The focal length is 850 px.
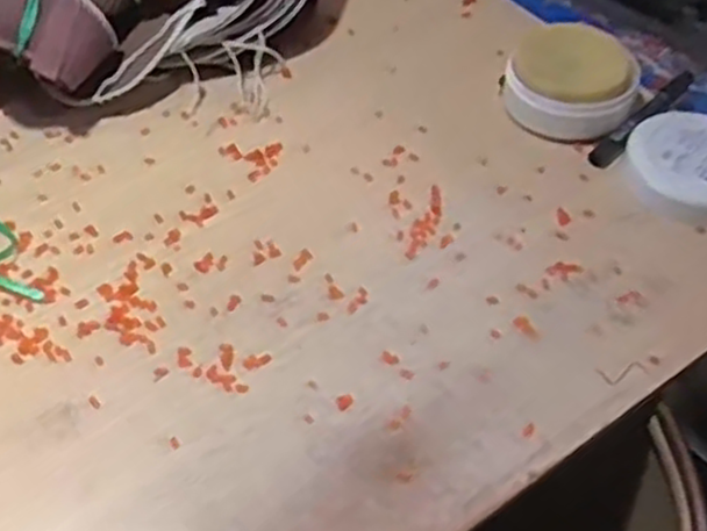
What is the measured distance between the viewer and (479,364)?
22.68 inches

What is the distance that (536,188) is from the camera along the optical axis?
0.68 m

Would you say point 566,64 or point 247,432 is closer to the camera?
point 247,432

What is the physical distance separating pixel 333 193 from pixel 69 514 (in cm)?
31.1

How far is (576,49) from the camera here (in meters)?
0.69

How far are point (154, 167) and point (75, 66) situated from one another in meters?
0.10

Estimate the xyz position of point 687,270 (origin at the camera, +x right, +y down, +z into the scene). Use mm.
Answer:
(239, 4, 638)

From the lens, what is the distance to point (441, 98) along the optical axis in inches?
29.70

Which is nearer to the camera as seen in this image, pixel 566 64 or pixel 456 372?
pixel 456 372

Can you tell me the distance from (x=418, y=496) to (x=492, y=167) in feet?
0.94

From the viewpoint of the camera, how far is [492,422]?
1.822 feet

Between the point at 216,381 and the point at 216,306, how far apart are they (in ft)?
0.20

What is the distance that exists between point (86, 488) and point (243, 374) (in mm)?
123

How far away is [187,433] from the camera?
534 millimetres

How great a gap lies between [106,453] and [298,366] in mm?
136

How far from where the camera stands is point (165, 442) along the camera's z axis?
1.740 feet

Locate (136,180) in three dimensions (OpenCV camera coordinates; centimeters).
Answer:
(-17.3, -6.8, 67.1)

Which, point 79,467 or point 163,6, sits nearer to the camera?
point 79,467

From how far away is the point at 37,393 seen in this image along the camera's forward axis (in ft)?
1.79

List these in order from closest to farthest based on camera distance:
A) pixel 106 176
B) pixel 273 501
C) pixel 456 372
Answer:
pixel 273 501, pixel 456 372, pixel 106 176

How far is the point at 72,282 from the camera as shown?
60.5 cm

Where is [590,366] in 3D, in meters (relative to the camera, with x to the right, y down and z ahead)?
(0.156, 0.068, 0.582)

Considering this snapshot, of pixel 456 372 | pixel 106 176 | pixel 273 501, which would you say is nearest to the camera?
pixel 273 501
